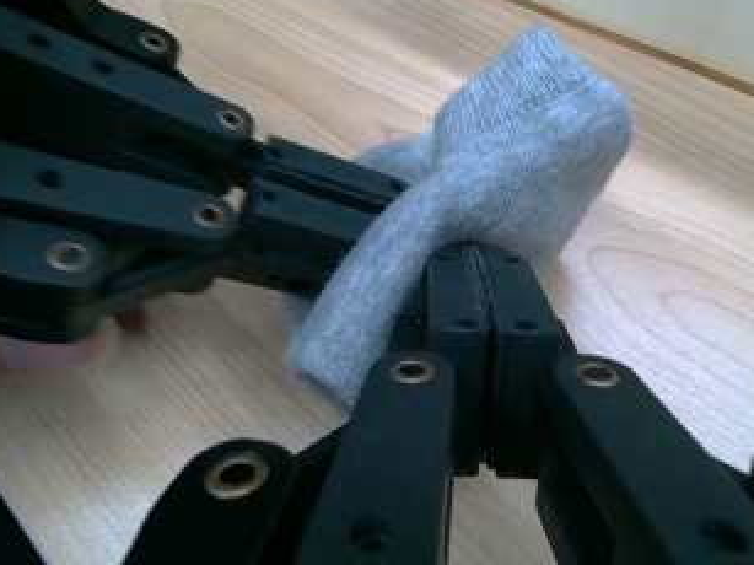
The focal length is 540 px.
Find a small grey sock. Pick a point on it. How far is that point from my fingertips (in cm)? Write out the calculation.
Where the fingertips would meet: at (471, 301), depth ≈ 11.2 cm
Small grey sock: at (507, 170), depth ≈ 8.9 cm
Ahead = object depth - fingertip depth = 8.9 - 11.2 = -2.3 cm
Right of the fingertips ≈ 0.4 cm
Down from the fingertips ≈ -2.3 cm
Straight-line distance = sqrt(ahead^2 + right^2 + down^2) = sqrt((-2.3)^2 + 0.4^2 + (-2.3)^2) = 3.3 cm
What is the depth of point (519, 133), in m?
0.089
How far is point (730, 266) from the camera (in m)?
0.138
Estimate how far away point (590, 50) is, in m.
0.184
